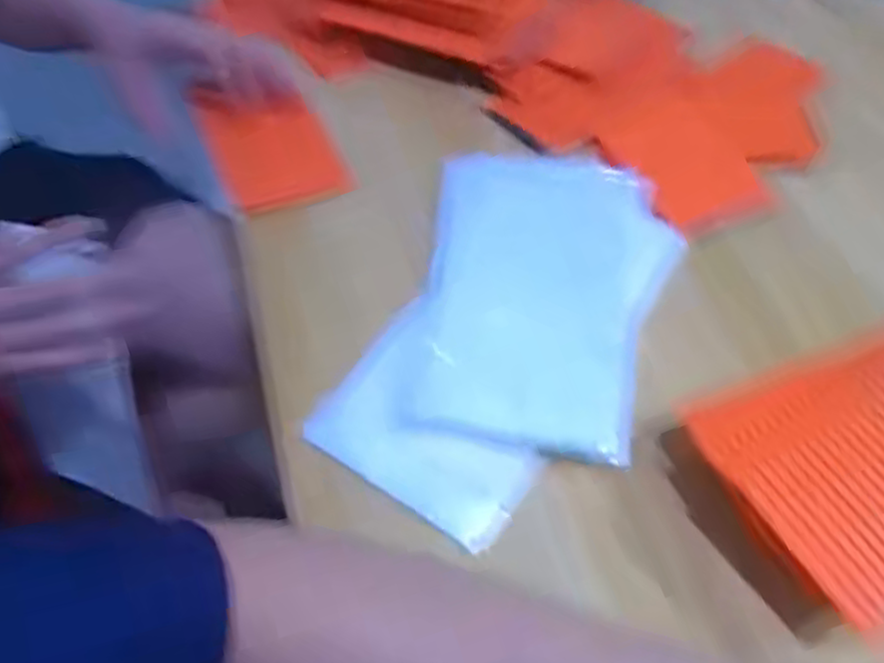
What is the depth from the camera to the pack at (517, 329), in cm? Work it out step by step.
Edge pixels: (581, 160), (534, 449)
True size parallel to the image plane ≈ 20.0 cm
Size in pixels = √((581 − 534)² + (449 − 160)²) = 293 px
Focal length ≈ 740 px
Depth = focal length × true size / size in pixels = 740 × 20.0 / 293 = 50.5 cm
